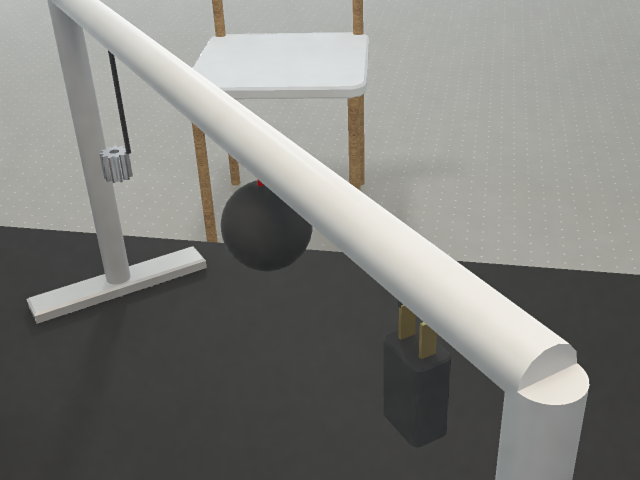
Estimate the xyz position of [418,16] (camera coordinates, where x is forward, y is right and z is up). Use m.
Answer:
(3.898, 0.473, 1.074)

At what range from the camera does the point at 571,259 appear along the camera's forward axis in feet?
6.751

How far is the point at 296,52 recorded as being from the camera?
2097 mm

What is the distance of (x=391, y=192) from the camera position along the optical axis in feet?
7.863

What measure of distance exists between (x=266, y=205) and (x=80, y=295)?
413 mm

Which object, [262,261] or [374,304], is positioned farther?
[374,304]

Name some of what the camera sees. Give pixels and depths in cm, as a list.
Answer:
- ball (263, 229): 35.7 cm

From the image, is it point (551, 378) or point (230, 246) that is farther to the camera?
point (230, 246)

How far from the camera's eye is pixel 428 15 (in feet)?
12.815

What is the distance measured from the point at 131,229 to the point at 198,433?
174.6 cm

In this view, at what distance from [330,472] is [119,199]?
1.986 meters

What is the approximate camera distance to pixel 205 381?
635 mm

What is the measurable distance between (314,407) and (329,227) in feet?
1.111

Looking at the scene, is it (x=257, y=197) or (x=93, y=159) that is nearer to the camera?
(x=257, y=197)

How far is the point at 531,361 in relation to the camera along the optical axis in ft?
0.708

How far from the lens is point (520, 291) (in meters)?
0.721

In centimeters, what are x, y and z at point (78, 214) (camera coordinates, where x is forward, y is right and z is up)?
(235.3, -70.1, 7.4)

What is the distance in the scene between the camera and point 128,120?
115.59 inches
